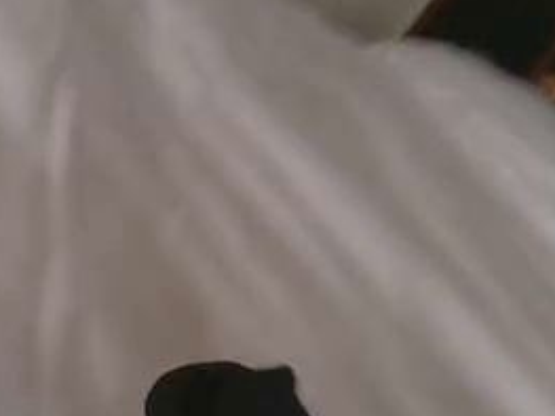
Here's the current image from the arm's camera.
> How far away does the spot at pixel <444, 30> sit from the point where this was shot, in cm?
~351.9 cm
> which one closer to camera, the spot at pixel <456, 332> or the spot at pixel <131, 309>?
the spot at pixel <131, 309>
> Need depth of the spot at pixel <496, 144> from the camera. Measure in cm.
~128.6 cm
> Of the spot at pixel <458, 91> and the spot at pixel <292, 300>, which has the smaller depth?
the spot at pixel <292, 300>
